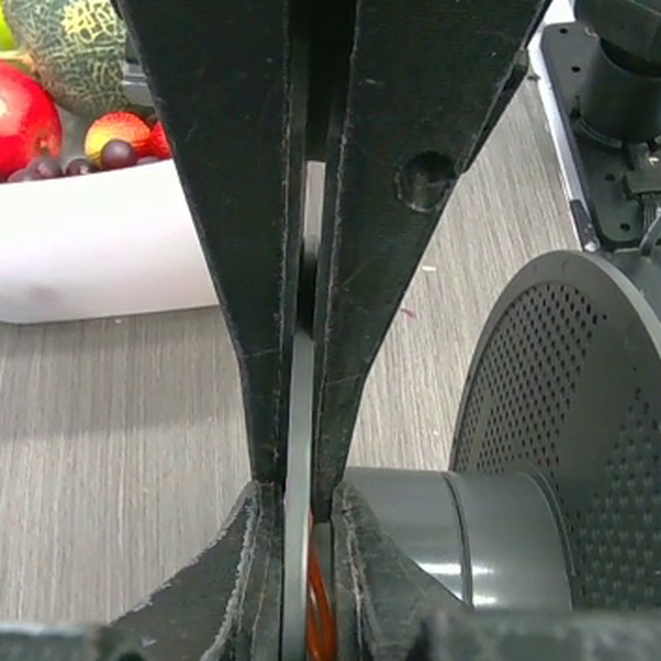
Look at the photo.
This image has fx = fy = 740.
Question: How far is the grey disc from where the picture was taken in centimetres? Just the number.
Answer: 16.2

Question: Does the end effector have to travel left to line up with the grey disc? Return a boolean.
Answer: False

